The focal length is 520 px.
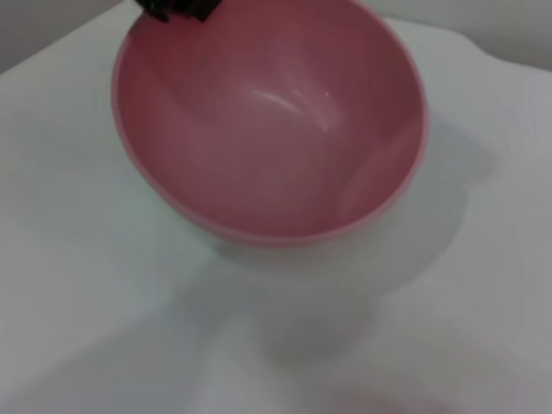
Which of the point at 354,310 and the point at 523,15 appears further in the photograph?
the point at 523,15

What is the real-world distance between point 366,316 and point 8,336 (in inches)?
8.12

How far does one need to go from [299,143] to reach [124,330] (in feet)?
0.537

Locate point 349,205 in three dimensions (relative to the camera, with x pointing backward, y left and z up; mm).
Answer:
(-315, -41, 1)

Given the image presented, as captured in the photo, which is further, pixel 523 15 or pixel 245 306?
pixel 523 15

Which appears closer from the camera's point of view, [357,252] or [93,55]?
[357,252]

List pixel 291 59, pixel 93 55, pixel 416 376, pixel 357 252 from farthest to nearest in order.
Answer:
pixel 93 55, pixel 291 59, pixel 357 252, pixel 416 376

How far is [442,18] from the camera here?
17.34 inches

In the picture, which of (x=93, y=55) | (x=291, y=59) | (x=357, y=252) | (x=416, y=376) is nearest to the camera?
(x=416, y=376)

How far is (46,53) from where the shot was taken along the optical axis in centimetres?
55.2

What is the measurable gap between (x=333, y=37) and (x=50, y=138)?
251mm

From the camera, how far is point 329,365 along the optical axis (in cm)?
25.9

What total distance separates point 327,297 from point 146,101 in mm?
159

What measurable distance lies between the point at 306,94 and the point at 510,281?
0.184 meters

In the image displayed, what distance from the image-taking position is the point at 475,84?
38.8 centimetres

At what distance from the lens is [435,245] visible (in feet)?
0.975

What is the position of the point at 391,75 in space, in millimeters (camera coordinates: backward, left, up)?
(-334, -69, 84)

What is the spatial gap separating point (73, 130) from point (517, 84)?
0.351 m

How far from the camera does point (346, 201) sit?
319mm

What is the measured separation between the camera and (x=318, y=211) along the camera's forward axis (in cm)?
32.0

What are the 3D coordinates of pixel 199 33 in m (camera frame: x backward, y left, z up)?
(-0.342, 0.053, 0.114)

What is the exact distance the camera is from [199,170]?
335 millimetres

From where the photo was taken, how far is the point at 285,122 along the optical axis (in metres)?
0.366
